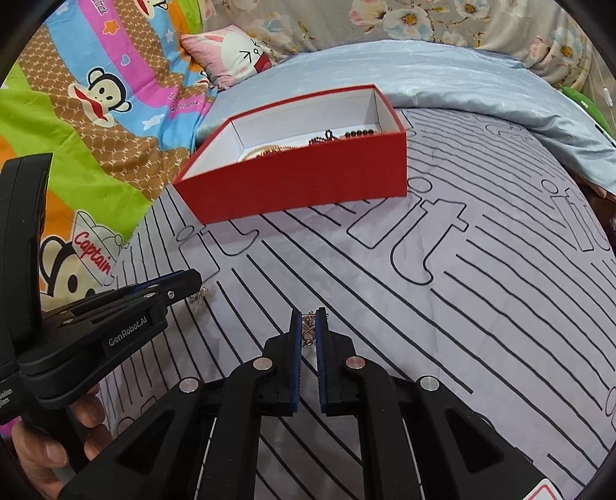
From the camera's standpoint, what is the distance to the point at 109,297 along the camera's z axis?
0.12m

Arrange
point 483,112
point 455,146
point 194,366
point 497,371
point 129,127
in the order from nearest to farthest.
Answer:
point 497,371 < point 194,366 < point 455,146 < point 483,112 < point 129,127

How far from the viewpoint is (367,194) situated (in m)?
0.21

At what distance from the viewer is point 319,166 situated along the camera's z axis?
0.609 ft

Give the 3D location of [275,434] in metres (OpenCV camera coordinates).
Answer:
(-0.021, 0.109, 0.118)

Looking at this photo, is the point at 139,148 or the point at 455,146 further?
the point at 139,148

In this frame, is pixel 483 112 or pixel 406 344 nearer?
pixel 406 344

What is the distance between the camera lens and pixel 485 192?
0.587 ft

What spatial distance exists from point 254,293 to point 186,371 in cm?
8.7

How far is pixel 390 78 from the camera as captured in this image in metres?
0.36

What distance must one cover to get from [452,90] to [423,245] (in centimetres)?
33.0

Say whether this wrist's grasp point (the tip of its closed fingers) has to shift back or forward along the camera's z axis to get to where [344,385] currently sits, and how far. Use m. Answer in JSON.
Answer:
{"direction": "back", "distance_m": 0.061}

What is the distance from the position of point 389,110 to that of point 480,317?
0.670ft

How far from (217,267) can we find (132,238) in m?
0.21

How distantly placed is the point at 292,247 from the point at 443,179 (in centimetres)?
16.3

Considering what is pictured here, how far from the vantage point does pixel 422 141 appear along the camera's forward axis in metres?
0.25

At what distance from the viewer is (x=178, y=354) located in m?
0.17

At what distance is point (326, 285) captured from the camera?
0.17 meters

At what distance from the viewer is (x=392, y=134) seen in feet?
0.51

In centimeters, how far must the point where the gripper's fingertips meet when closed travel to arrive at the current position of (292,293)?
5.0

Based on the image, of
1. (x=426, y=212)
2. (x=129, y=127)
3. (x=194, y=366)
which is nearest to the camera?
(x=194, y=366)

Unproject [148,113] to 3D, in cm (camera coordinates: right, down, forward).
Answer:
(-42.1, -38.0, 43.0)

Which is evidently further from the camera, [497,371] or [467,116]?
[467,116]

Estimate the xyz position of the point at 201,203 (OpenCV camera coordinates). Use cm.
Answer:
(-11.3, -5.9, 22.9)

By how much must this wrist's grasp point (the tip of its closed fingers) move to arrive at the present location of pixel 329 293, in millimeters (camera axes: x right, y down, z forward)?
(13, -12, 39)

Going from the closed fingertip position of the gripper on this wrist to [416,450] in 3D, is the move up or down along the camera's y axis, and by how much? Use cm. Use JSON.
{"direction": "down", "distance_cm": 2.2}

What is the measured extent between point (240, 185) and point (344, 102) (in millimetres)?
206
